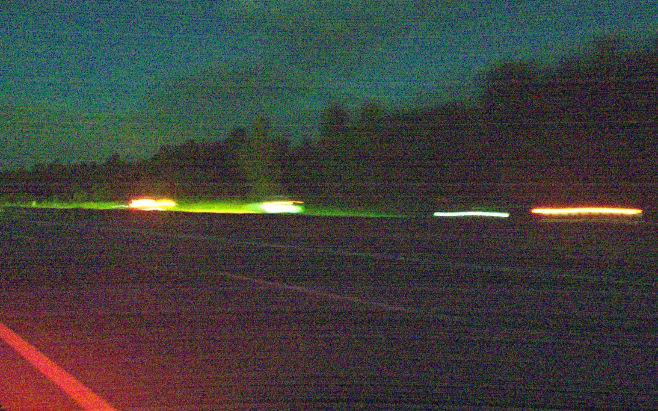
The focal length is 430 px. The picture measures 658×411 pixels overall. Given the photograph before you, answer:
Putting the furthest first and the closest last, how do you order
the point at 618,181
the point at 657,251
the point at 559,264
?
the point at 618,181 → the point at 559,264 → the point at 657,251

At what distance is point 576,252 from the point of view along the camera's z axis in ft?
28.1

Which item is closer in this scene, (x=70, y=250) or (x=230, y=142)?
(x=70, y=250)

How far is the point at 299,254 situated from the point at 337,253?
3.21 ft

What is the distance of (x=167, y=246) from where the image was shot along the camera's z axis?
13.2m

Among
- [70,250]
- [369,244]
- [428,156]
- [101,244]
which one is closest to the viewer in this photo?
[369,244]

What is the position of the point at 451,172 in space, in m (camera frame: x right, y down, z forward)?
(9.63, -2.50, 33.57)

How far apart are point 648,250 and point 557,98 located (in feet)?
76.5

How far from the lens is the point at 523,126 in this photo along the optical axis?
98.9ft

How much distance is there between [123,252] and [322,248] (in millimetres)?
5599

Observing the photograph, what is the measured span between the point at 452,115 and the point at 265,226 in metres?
23.9

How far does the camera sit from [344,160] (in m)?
40.7

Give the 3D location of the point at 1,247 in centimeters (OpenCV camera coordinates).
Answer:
(-1052, 131, 1368)

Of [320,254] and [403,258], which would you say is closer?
[403,258]

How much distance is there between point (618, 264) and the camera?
8035 mm

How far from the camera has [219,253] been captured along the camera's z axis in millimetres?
11507

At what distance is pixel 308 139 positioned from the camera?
7097 cm

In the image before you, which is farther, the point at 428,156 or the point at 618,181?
the point at 428,156

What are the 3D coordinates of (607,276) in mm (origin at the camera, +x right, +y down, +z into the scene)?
(4876, 1200, 7564)

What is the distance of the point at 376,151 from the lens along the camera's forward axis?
37.3 meters

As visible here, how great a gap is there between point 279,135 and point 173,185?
70.7ft

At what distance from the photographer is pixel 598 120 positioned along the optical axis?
31.4m

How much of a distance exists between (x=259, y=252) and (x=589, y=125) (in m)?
25.1
